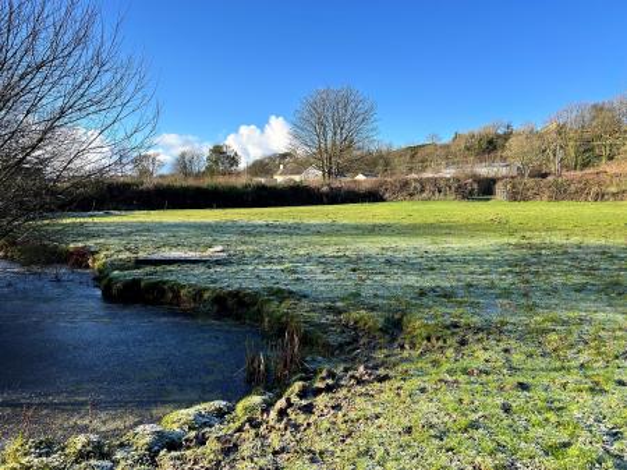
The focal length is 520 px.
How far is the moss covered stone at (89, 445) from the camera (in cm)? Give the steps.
Edges: (64, 449), (106, 445)
Physical size ≈ 35.3 cm
Size in pixels = √((106 − 64)² + (449 − 445)²) = 42 px
Distance = focal length × physical size ÷ size in pixels = 520 × 35.3 ÷ 42 = 437.0 cm
